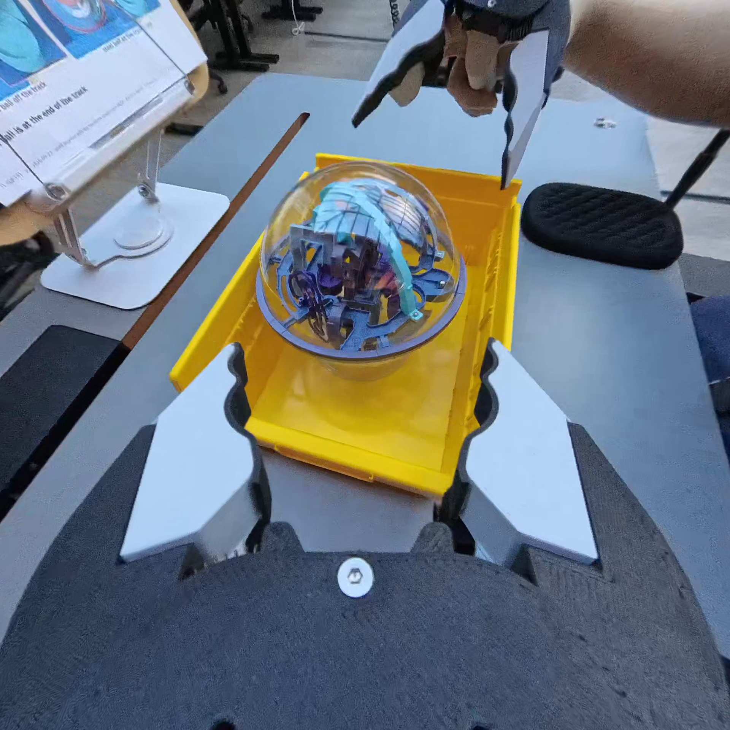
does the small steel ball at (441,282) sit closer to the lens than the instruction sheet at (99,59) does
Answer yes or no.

yes

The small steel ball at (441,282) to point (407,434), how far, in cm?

approx. 13.6cm

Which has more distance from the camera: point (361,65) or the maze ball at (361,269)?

point (361,65)

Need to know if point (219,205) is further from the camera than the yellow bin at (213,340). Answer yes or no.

yes

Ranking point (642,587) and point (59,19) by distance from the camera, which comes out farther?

point (59,19)

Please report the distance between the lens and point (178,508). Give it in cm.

approx. 6.5cm

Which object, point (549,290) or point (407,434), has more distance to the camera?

point (549,290)

